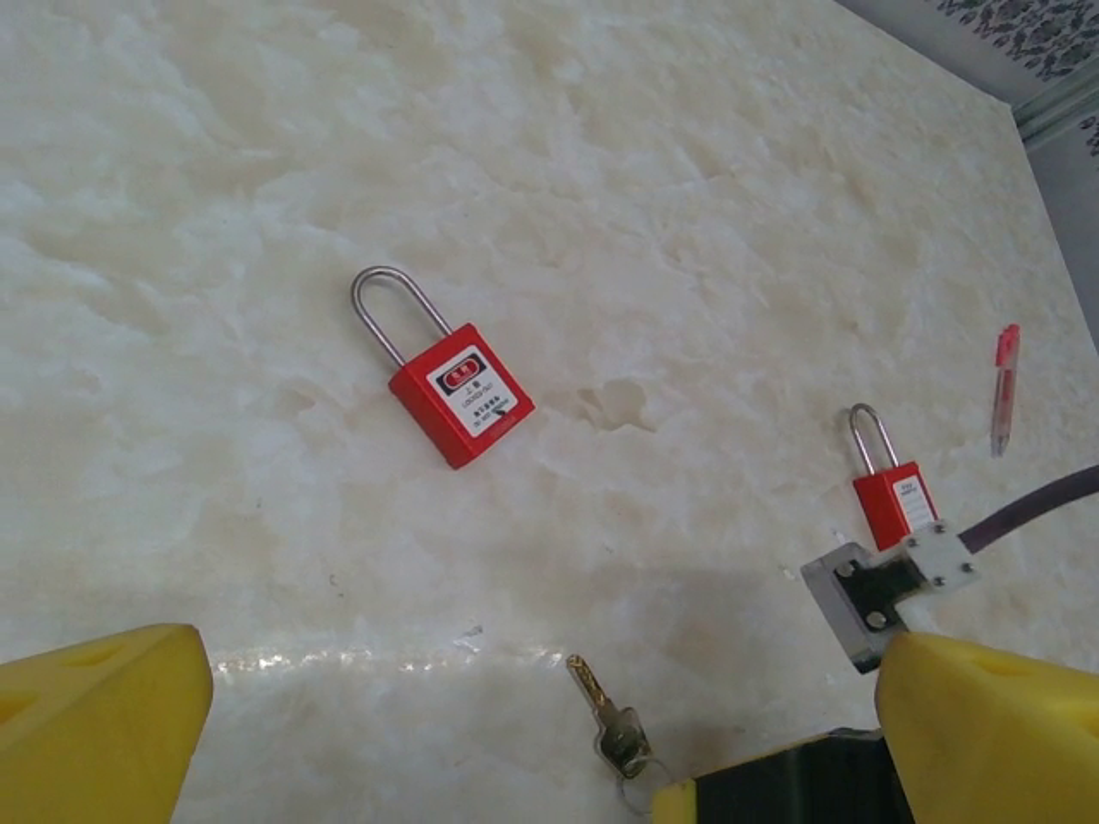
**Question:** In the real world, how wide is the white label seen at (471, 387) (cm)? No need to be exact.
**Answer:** 3 cm

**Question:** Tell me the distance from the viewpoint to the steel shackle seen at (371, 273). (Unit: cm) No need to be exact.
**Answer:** 27 cm

